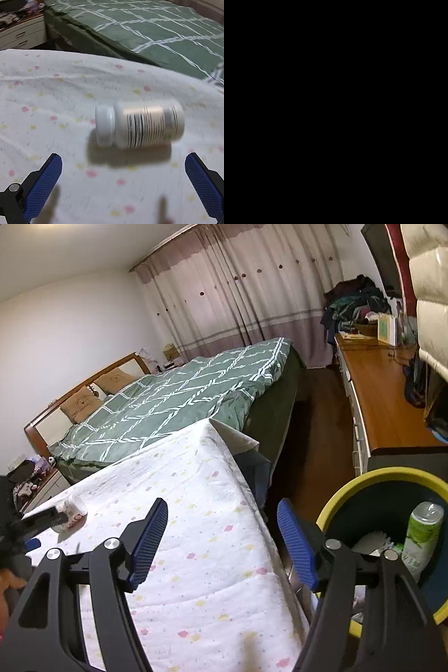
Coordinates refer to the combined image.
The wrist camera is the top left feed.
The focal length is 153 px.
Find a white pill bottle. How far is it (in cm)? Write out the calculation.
Location: (139, 124)
Opposite edges: (138, 100), (141, 147)
Size in the image = √((141 - 138)² + (147 - 100)²) = 47 px
True size ≈ 4.5 cm
Depth = focal length · true size / size in the image = 153 · 4.5 / 47 = 14.6 cm
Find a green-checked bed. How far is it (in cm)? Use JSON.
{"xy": [147, 23], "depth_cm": 92.5}
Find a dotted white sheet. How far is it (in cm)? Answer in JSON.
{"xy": [24, 123], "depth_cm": 16.3}
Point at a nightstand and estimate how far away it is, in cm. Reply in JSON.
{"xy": [21, 32], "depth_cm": 120.4}
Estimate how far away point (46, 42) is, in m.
1.52
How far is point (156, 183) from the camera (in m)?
0.14
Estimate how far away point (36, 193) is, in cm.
6.7
